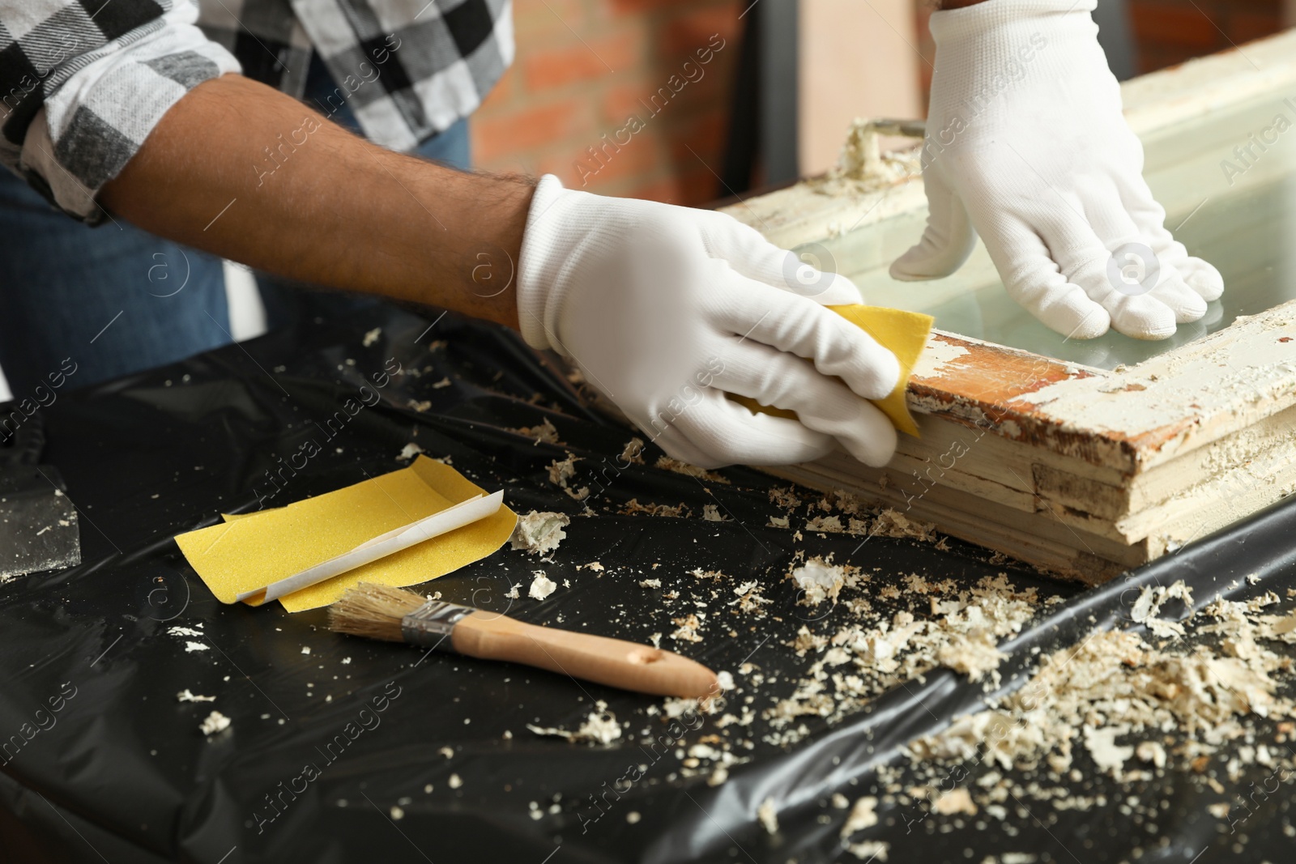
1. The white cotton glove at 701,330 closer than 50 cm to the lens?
No.
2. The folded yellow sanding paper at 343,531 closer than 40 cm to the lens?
No.
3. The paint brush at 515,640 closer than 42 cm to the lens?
No.
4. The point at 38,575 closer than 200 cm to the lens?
Yes.
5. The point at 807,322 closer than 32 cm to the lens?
No.
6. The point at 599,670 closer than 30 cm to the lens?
No.
